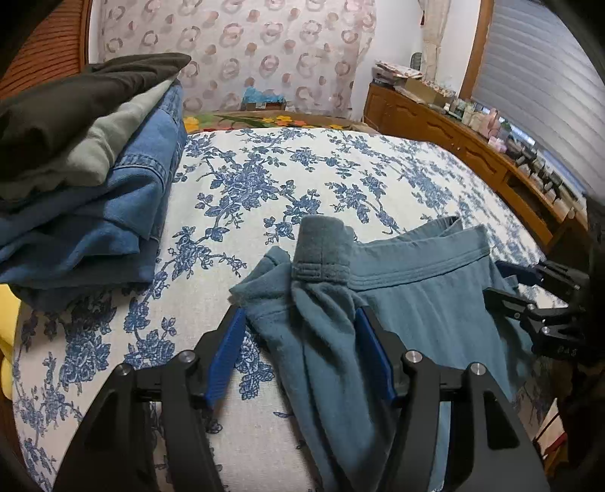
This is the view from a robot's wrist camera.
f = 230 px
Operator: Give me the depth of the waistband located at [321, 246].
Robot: ~104 mm.
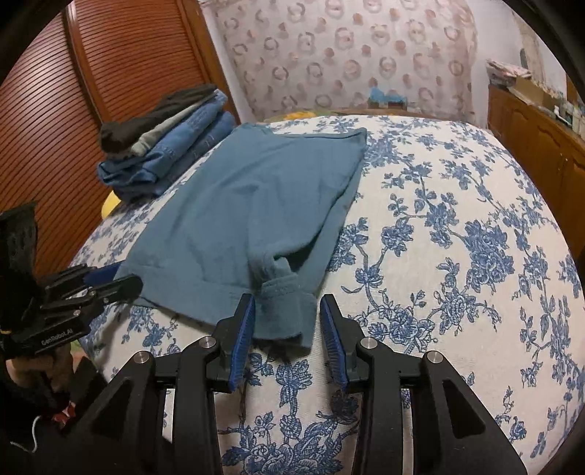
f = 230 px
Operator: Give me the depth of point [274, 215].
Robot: ~187 mm.
